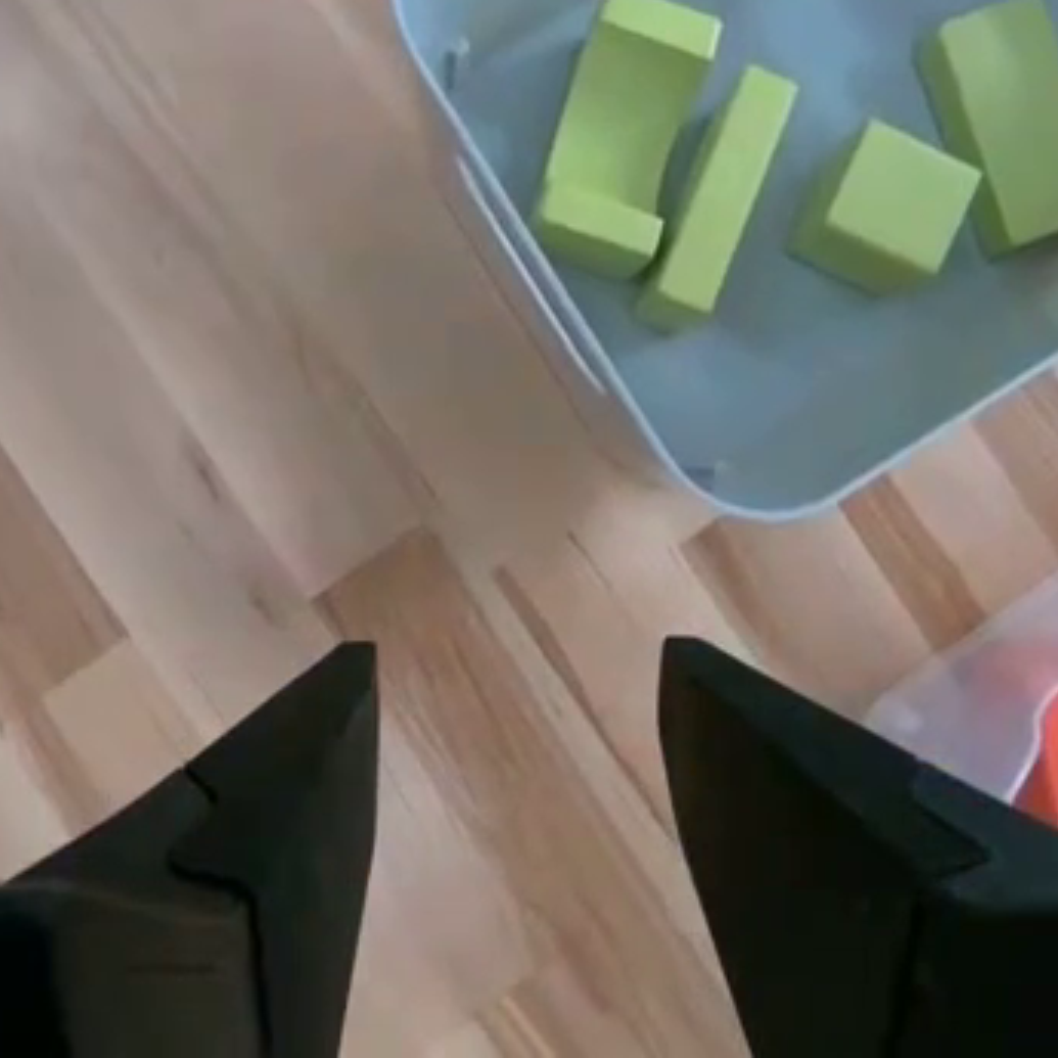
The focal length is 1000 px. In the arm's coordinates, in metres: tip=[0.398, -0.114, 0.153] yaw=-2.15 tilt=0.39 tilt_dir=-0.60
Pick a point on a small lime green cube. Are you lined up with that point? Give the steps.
Small lime green cube: at (881, 225)
Going straight down, the gripper lands at: (474, 595)
Gap right in the picture ~ 0.097 m
Gap up in the picture ~ 0.092 m
Picture right, in the arm's axes = (cos(yaw), sin(yaw)) = (cos(-2.15), sin(-2.15)) = (-0.547, -0.837)
Picture up, in the arm's axes = (-sin(yaw), cos(yaw)) = (0.837, -0.547)
Move = gap right * picture right + gap up * picture up = 0.097 * (-0.547, -0.837) + 0.092 * (0.837, -0.547) = (0.024, -0.132) m
Goal = tip + move = (0.398, -0.114) + (0.024, -0.132) = (0.422, -0.246) m
Length of the move = sqrt(0.024**2 + (-0.132)**2) = 0.134 m
Lined up (within 0.02 m)? 0.134 >= 0.02, so no
